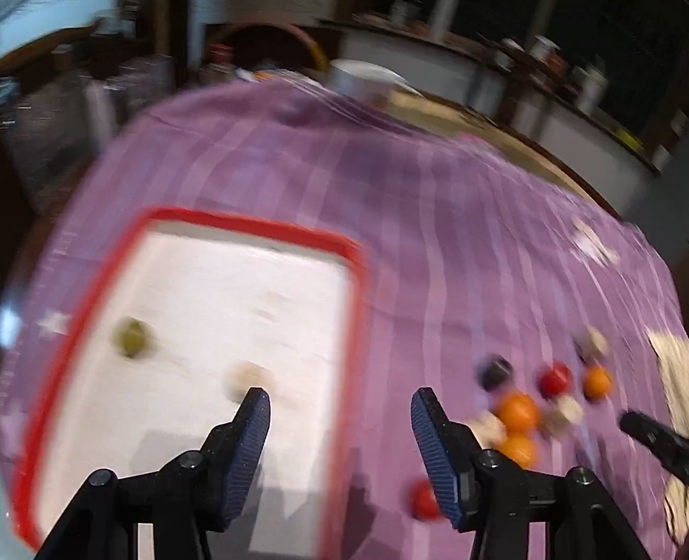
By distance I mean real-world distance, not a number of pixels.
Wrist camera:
Q1. What distance is there between point (289, 176) and point (606, 238)?
A1. 53.1 centimetres.

Q2. Along the viewing direction, how far away is point (329, 386)?
A2. 21.7 centimetres.

Q3. need distance point (243, 251) to point (185, 237)
A3. 6.1 centimetres.

